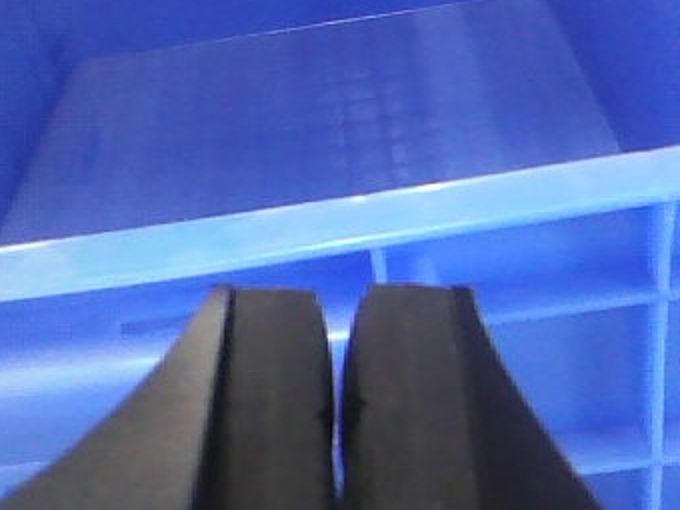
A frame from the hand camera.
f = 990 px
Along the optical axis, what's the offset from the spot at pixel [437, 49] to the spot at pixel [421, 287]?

-426 millimeters

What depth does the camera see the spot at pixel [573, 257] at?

195 millimeters

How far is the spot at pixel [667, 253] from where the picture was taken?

191 millimeters

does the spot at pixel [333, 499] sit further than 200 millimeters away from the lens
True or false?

False

